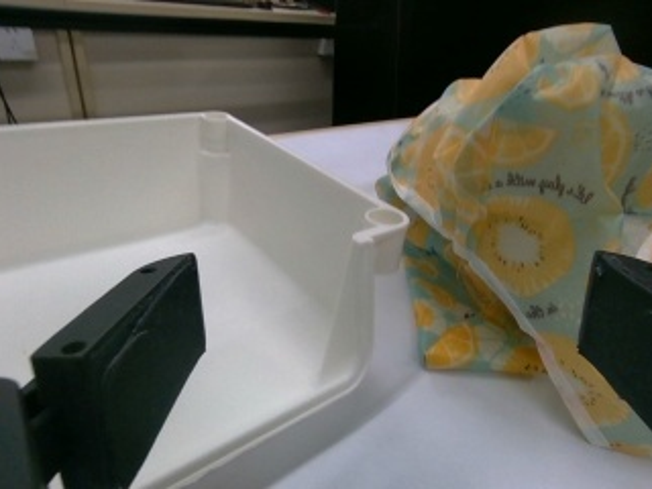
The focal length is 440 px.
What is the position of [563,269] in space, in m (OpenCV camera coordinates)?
(0.101, 0.011, 0.182)

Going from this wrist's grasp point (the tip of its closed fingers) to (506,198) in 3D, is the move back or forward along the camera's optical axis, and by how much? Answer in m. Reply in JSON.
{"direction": "forward", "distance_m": 0.065}

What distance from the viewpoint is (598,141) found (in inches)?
6.33

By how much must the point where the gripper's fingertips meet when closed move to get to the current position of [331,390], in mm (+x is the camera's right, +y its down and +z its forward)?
(-13, 51, 65)

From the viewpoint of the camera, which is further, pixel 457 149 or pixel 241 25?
pixel 241 25

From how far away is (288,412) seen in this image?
0.166 meters

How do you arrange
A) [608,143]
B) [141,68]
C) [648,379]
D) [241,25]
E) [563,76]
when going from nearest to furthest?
[648,379], [563,76], [608,143], [241,25], [141,68]

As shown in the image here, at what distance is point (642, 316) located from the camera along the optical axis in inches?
2.96

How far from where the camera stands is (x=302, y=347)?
0.228 meters

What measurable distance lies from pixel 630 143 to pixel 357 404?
0.585ft

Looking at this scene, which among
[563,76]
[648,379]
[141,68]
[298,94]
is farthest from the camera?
[298,94]

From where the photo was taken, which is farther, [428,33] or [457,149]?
[428,33]

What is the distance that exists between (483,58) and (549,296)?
4.843 ft

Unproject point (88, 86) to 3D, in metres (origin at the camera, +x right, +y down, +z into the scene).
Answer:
(-0.712, -0.475, 1.360)

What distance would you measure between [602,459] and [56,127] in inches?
12.86

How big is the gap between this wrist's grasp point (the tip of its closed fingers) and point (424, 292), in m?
0.161

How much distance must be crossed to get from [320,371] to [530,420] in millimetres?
100

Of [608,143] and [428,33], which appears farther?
[428,33]

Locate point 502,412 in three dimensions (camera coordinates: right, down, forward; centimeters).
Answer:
(8.3, 7.9, 20.3)

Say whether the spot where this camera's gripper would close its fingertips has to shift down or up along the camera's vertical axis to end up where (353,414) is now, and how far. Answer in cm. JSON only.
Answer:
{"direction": "down", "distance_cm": 6.9}

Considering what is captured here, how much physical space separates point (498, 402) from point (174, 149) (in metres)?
0.249

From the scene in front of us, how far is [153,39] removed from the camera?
1424 mm

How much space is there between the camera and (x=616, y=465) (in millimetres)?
182

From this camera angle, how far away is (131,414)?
68mm

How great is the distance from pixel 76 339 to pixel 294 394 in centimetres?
15.2

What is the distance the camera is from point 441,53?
61.02 inches

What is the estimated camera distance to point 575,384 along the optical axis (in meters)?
0.184
